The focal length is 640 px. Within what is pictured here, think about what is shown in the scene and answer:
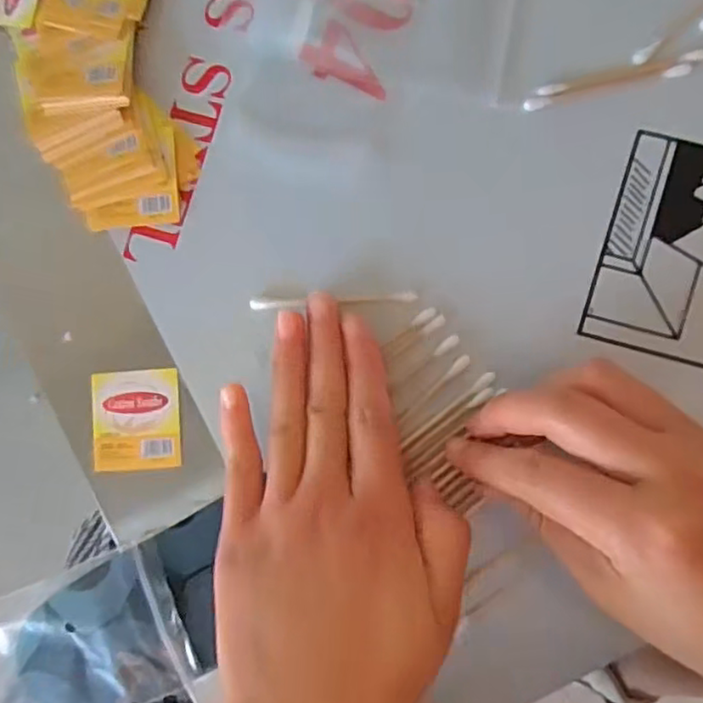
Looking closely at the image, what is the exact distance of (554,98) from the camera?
0.276 m

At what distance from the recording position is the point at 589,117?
27.5 centimetres

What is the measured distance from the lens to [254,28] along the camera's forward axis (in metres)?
0.289

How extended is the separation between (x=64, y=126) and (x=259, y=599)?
0.215 metres

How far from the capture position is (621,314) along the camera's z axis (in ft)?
0.888

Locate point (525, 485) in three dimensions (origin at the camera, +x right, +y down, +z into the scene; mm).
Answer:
(62, 47, 226)

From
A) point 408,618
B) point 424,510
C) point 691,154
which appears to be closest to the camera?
point 408,618

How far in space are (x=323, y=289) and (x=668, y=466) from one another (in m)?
0.146

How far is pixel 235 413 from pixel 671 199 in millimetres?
205

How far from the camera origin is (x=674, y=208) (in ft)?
0.893

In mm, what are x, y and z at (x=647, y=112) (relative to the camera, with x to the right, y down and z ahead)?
(127, -102, 274)

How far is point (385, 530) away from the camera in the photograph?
0.769 ft

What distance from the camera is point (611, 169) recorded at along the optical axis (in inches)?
10.78

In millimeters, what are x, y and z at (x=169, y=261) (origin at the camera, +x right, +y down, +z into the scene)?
(-81, -40, 285)

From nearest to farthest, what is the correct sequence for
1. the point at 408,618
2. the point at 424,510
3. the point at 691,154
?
the point at 408,618 < the point at 424,510 < the point at 691,154

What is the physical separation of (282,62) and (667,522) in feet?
0.788

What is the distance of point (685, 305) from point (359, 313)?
137 millimetres

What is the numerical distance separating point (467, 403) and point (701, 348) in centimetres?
10.0

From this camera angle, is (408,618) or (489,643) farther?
(489,643)

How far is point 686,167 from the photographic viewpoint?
0.273 m

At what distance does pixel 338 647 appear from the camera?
212 mm

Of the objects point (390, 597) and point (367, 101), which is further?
point (367, 101)
